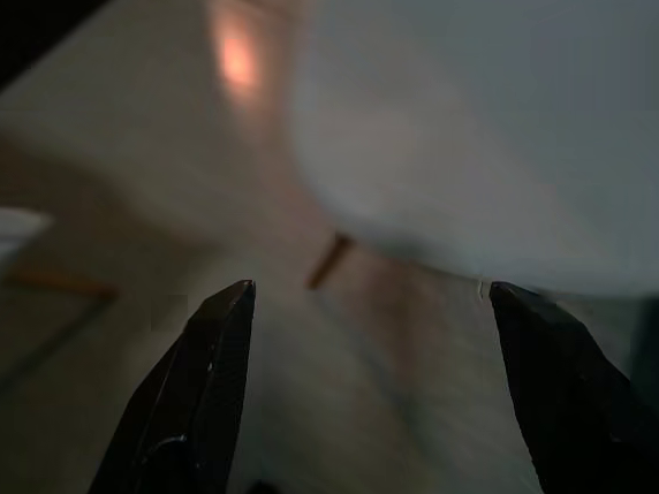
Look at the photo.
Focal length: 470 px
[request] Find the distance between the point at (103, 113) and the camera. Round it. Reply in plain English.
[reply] 93 cm or so.
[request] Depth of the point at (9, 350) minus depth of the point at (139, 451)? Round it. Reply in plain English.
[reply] By about 76 cm.
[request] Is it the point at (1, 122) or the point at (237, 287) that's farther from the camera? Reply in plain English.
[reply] The point at (1, 122) is farther.
